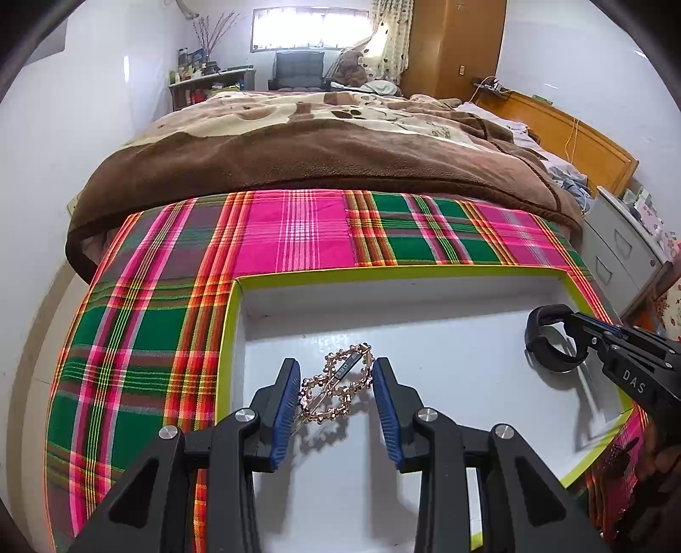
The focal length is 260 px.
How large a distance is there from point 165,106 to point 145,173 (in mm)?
1961

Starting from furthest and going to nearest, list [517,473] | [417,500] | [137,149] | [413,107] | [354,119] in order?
[413,107], [354,119], [137,149], [417,500], [517,473]

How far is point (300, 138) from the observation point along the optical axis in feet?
1.786

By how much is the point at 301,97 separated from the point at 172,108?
1.615 m

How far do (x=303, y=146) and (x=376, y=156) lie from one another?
169mm

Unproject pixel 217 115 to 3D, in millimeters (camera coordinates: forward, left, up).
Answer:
(606, 375, 568)

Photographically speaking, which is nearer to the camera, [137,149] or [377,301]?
[377,301]

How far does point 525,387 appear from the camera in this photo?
0.445 ft

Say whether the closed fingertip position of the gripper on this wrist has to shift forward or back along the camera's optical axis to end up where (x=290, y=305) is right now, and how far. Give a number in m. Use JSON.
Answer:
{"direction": "forward", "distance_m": 0.022}

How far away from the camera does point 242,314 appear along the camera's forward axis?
0.141m

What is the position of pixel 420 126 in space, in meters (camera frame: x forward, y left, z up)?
(0.801, -0.314, 0.646)

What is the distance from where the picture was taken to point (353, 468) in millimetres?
107

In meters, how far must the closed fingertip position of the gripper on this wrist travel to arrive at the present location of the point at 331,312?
0.040

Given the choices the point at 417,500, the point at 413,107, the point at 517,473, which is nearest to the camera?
the point at 517,473

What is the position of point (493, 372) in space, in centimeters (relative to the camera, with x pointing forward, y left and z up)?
(14.4, -10.1, -4.9)

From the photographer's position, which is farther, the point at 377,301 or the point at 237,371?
the point at 377,301

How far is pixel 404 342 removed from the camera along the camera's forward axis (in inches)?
6.12

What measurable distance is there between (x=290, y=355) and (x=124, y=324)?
0.128 m

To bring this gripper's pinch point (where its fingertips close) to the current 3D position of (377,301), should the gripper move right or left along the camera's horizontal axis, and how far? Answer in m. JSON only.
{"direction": "right", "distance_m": 0.025}

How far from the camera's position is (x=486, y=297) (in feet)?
0.577

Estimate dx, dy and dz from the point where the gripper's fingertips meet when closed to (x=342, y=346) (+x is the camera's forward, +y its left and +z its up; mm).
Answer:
(21, -3, 6)

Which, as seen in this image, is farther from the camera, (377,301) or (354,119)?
(354,119)

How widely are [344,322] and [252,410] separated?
0.094 metres

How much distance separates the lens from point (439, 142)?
0.681 metres

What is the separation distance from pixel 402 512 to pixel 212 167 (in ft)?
1.959

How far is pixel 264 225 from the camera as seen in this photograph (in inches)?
8.77

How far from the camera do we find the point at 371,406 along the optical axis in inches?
5.05
